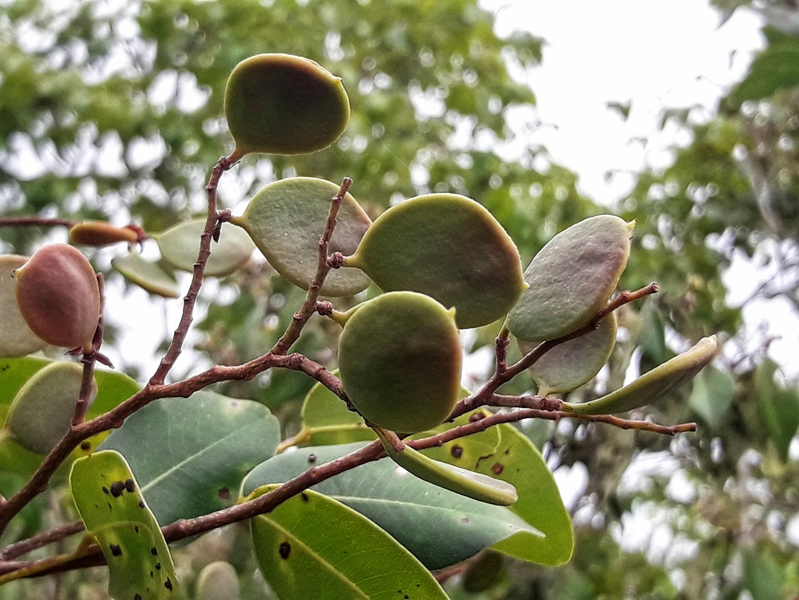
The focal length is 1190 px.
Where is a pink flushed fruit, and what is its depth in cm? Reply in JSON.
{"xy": [59, 296], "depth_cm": 21.2}
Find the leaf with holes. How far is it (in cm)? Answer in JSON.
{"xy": [400, 505], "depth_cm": 23.9}
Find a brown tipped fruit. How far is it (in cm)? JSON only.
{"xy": [444, 256], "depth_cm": 19.3}
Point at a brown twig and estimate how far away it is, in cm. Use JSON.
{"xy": [196, 276], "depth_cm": 21.0}
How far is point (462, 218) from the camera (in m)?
0.190
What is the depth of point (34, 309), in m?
0.213
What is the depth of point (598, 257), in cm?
19.8
